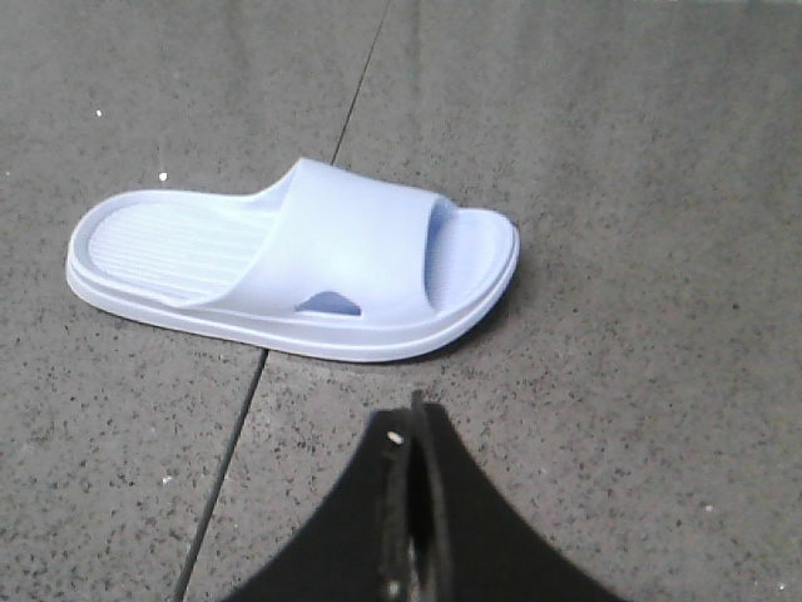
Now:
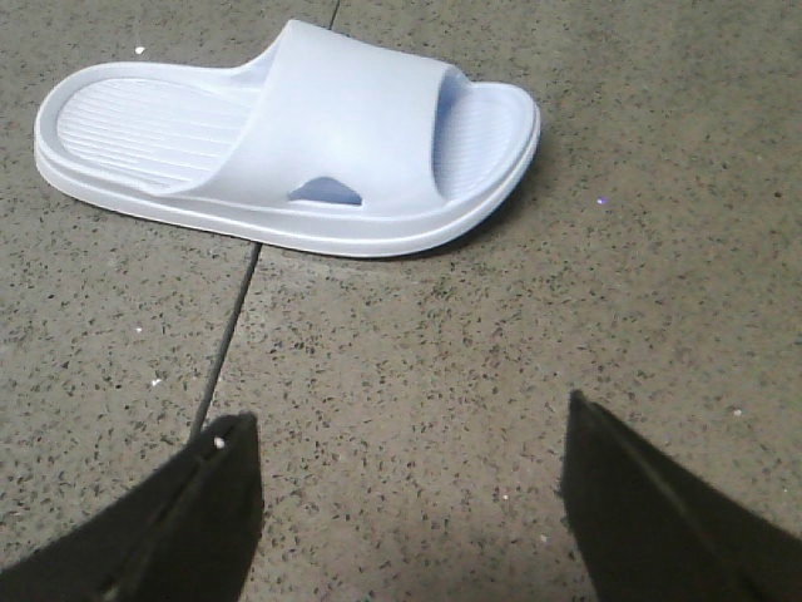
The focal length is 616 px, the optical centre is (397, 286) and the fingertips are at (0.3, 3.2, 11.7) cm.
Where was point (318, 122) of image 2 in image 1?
[325, 244]
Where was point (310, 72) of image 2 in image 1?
[318, 202]
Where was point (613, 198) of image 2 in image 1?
[587, 309]
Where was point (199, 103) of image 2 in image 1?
[218, 225]
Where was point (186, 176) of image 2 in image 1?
[204, 289]
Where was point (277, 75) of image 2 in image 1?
[290, 204]
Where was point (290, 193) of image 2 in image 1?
[297, 305]
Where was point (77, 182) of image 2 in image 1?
[103, 295]
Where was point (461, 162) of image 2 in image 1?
[450, 277]
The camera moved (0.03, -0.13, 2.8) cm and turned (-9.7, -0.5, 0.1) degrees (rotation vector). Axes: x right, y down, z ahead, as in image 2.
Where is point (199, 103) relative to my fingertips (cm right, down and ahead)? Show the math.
Same point in image 1: (218, 225)
Lens distortion: small, but the point shifts too little to triangulate reliably
Depth: about 30.3 cm
Right of the camera: about -9.6 cm
Down from the camera: about -8.9 cm
Offset = (right, down, depth) - fingertips = (-9.6, -8.9, 30.3) - (0.3, 3.2, 11.7) = (-9.9, -12.1, 18.6) cm
Is that point where the fingertips would close? no
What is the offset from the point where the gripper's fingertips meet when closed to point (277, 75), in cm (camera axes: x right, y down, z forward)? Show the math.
Same point in image 1: (290, 204)
Lens distortion: small, but the point shifts too little to triangulate reliably
Depth: about 26.2 cm
Right of the camera = (x - centre x) * depth / focal length = (277 - 397) * 26.2 / 616 = -5.1 cm
Down from the camera = (y - centre y) * depth / focal length = (75 - 286) * 26.2 / 616 = -9.0 cm
Offset = (right, down, depth) - fingertips = (-5.1, -9.0, 26.2) - (0.3, 3.2, 11.7) = (-5.4, -12.2, 14.5) cm
Is that point where the fingertips would close? no
